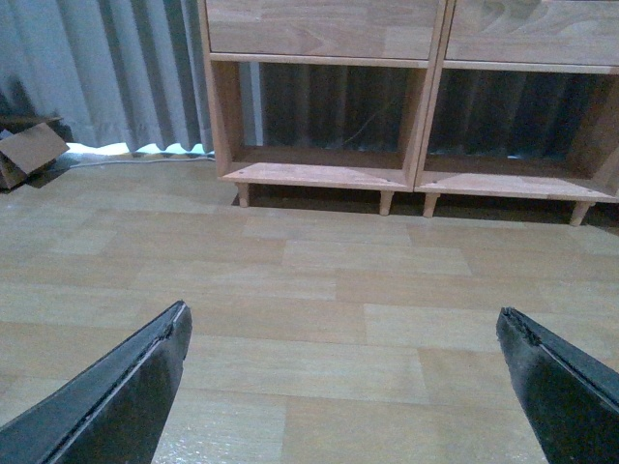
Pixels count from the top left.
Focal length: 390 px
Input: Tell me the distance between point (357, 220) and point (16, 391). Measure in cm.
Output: 89.4 cm
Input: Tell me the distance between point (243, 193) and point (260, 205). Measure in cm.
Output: 6.7 cm
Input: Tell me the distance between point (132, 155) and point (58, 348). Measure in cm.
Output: 108.2 cm
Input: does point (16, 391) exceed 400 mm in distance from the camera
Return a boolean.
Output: true
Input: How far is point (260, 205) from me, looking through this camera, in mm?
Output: 1256 mm
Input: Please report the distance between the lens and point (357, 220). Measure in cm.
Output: 118.2 cm
